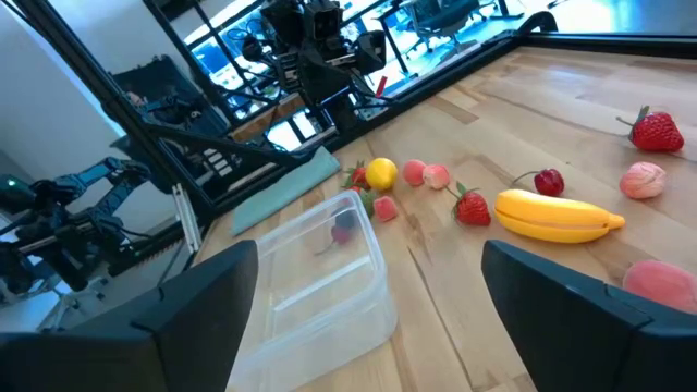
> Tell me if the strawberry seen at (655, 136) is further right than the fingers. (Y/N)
Y
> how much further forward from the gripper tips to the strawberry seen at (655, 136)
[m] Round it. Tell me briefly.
Around 0.19 meters to go.
